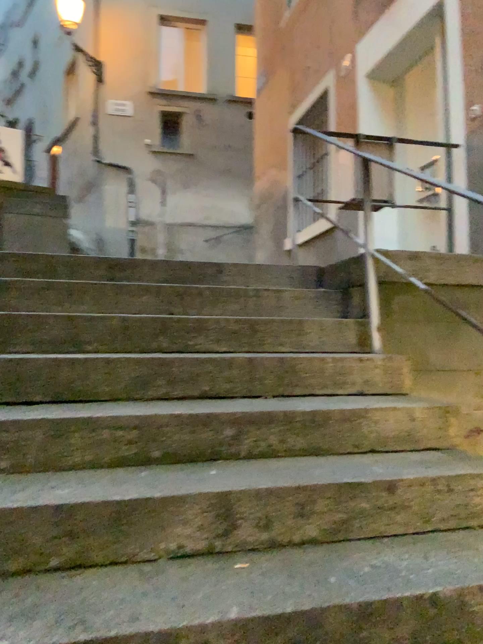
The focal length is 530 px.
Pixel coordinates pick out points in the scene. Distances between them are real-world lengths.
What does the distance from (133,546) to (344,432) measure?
33.3 inches

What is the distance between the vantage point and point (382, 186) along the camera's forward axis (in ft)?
14.9

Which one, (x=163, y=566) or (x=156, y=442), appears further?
(x=156, y=442)

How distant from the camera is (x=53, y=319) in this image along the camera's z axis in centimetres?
230

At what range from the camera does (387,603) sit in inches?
47.2

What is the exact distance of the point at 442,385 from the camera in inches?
103

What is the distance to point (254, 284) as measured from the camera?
115 inches

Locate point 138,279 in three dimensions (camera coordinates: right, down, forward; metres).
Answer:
(-0.54, -0.19, 2.80)

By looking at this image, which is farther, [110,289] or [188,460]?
[110,289]

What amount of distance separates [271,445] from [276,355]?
50 centimetres

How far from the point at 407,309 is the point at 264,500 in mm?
1533

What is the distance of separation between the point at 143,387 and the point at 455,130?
285cm

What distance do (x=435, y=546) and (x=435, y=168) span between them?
2931mm

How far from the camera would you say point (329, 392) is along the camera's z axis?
7.12 ft

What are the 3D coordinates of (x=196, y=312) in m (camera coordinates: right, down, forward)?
(-0.22, -0.02, 2.63)

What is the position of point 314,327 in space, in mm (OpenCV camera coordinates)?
(368, 60, 2641)

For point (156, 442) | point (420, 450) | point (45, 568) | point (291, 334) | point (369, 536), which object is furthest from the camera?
point (291, 334)

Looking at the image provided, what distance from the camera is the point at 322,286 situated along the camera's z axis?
290 cm

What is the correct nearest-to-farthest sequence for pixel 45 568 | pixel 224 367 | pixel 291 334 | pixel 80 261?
1. pixel 45 568
2. pixel 224 367
3. pixel 291 334
4. pixel 80 261

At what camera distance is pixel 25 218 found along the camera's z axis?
419 cm

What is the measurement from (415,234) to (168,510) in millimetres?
3683

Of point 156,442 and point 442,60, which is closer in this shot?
point 156,442

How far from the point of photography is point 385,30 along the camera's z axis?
4352 mm
